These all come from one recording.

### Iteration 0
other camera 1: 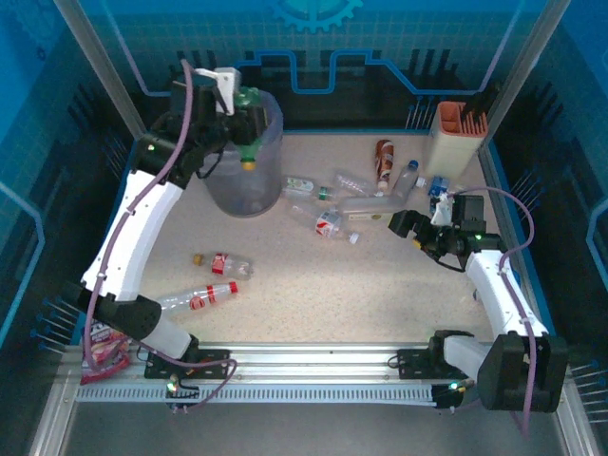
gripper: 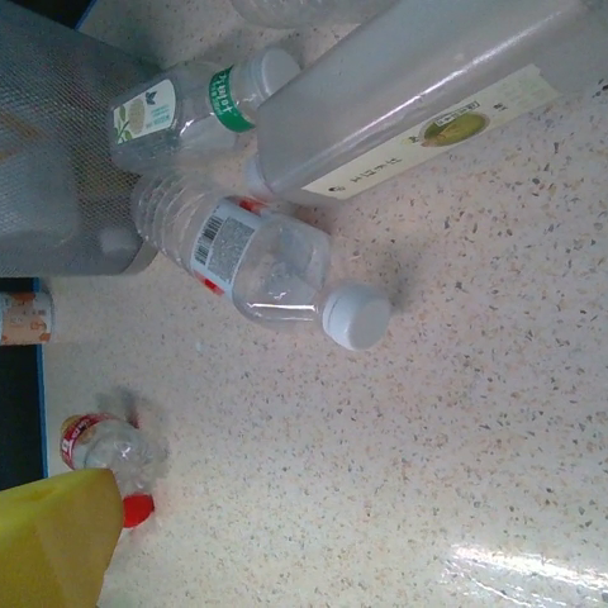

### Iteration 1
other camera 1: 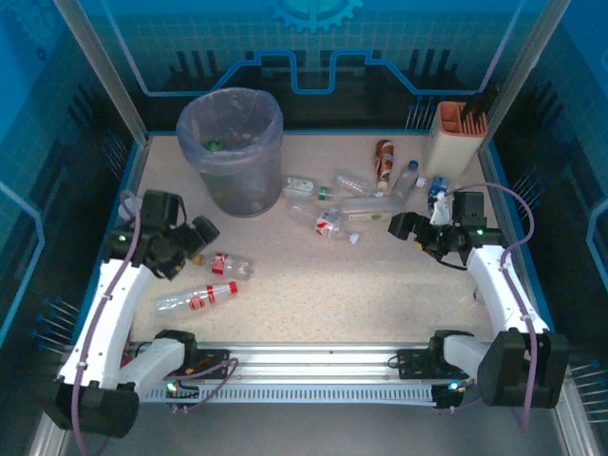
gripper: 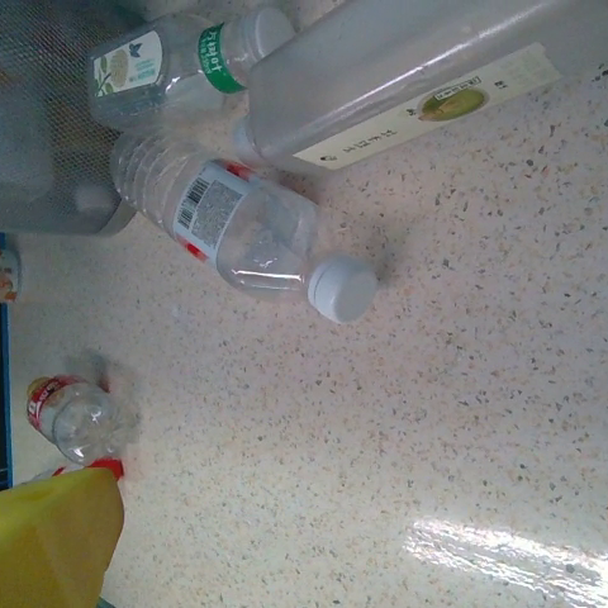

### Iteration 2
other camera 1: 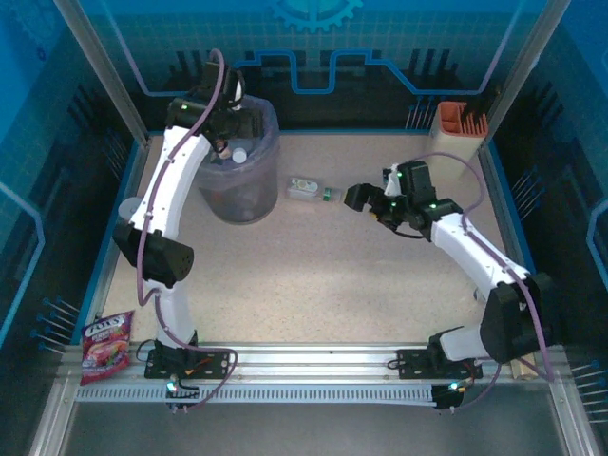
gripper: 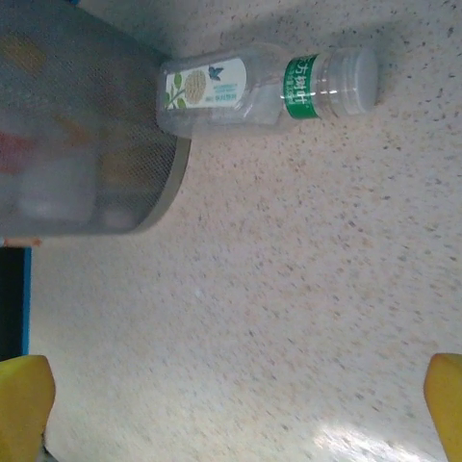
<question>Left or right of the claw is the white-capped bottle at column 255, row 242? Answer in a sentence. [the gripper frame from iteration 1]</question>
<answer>I'm going with left.</answer>
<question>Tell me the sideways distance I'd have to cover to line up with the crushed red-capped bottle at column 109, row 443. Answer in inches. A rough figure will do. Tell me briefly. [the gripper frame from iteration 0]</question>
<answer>Maybe 9 in to the left.</answer>
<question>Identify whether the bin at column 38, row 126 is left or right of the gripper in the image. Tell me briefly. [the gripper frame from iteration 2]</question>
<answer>Hmm, left.</answer>
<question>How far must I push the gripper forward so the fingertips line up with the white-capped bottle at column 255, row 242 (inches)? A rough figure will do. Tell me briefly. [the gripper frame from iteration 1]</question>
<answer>7 in more.</answer>
